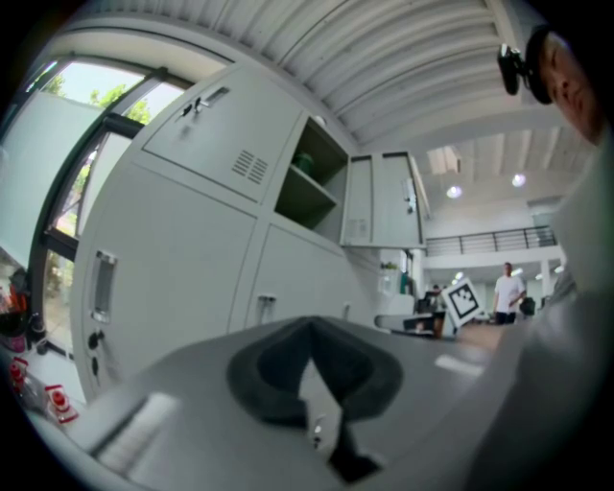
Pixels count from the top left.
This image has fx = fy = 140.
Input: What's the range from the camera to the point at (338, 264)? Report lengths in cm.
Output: approximately 44.3 cm
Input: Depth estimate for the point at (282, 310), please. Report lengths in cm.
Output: approximately 30.1 cm
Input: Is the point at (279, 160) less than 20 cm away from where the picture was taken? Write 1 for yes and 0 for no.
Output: 0
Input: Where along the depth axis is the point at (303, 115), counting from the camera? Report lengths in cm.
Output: approximately 40.4 cm
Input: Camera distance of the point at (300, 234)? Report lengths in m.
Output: approximately 0.354 m
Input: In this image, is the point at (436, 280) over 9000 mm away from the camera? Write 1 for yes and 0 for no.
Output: 0
